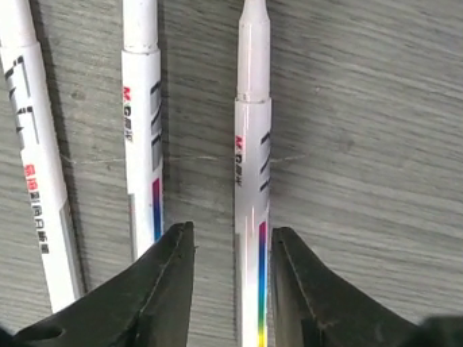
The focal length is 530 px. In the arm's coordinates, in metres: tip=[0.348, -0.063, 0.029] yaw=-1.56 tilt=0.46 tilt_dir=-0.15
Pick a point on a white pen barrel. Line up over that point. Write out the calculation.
White pen barrel: pixel (142, 66)
Where the gripper would land: (228, 218)
Error right in the picture ≈ -0.022 m
Error up in the picture ≈ 0.046 m
Picture right, in the arm's axes = (cos(yaw), sin(yaw)) = (cos(-1.56), sin(-1.56)) = (0.011, -1.000)
Picture up, in the arm's axes = (-sin(yaw), cos(yaw)) = (1.000, 0.011)
Move = error right · picture right + error up · picture up = -0.022 · (0.011, -1.000) + 0.046 · (1.000, 0.011) = (0.046, 0.023) m
New position = tip + move = (0.348, -0.063) + (0.046, 0.023) = (0.394, -0.040) m
Length of the move = √(0.046² + 0.023²) = 0.051 m
Lined up before the move (within 0.02 m)? 0.051 ≥ 0.02, so no
